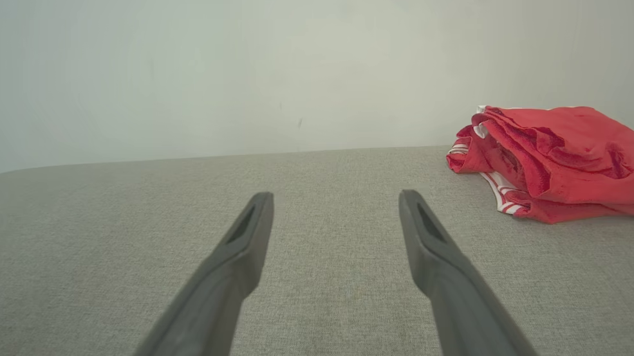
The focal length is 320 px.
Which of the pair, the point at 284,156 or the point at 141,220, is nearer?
the point at 141,220

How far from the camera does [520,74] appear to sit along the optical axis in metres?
0.55

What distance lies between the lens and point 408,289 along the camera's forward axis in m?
0.22

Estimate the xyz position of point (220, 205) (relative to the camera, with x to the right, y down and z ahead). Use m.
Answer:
(-0.103, 0.030, 0.351)

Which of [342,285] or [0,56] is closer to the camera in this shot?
[342,285]

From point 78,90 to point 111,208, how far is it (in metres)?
0.45

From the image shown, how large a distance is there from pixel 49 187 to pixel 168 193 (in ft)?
0.59

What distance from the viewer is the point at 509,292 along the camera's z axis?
0.21 meters

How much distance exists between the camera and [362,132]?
25.12 inches

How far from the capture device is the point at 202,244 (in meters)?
0.29

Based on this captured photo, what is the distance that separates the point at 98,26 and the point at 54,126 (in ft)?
0.82

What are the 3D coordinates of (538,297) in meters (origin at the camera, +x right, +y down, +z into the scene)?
(0.156, 0.084, 0.203)

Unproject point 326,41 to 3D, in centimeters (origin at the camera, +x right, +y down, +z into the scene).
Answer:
(1.7, -24.5, 57.7)

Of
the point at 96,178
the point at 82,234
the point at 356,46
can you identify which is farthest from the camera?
the point at 356,46

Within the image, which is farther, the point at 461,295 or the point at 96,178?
the point at 96,178

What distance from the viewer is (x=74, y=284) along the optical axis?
0.876 feet

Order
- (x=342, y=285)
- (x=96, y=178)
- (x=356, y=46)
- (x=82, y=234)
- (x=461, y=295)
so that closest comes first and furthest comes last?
(x=461, y=295) < (x=342, y=285) < (x=82, y=234) < (x=96, y=178) < (x=356, y=46)

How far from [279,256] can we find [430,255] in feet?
0.66

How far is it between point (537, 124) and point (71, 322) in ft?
1.39

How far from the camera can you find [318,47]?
1.915ft

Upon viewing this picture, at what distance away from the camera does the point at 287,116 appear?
0.65m

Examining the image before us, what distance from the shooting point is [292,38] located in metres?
0.58

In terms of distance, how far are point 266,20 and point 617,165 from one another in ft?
1.81
